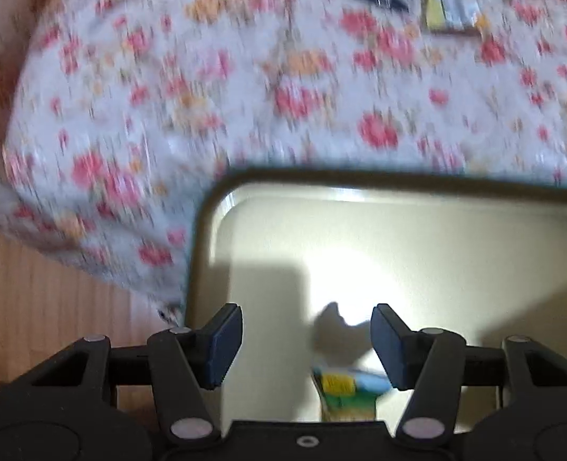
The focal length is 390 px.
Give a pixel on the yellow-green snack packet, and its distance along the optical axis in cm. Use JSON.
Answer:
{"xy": [348, 397], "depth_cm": 21.4}

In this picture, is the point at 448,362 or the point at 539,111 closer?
the point at 448,362

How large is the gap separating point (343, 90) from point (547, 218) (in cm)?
18.2

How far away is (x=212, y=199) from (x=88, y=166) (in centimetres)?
10.1

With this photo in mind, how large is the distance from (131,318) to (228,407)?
65.9 cm

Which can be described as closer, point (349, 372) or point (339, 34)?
point (349, 372)

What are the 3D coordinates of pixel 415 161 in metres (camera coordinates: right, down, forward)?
(0.085, -0.045, 0.242)

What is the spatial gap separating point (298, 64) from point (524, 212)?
198mm

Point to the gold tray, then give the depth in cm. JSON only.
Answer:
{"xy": [464, 199], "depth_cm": 25.3}

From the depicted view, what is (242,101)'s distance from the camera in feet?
0.836

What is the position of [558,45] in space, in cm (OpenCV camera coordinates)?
(23.9, -16.3, 25.5)

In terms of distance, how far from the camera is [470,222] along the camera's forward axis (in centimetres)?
25.2

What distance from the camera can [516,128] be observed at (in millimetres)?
242

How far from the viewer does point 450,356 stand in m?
0.085

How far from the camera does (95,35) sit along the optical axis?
26.9 cm

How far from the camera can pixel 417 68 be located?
0.835 feet

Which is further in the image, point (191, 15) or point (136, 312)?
point (136, 312)

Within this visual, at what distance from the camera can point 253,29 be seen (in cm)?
26.4

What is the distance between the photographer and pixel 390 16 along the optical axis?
0.263m
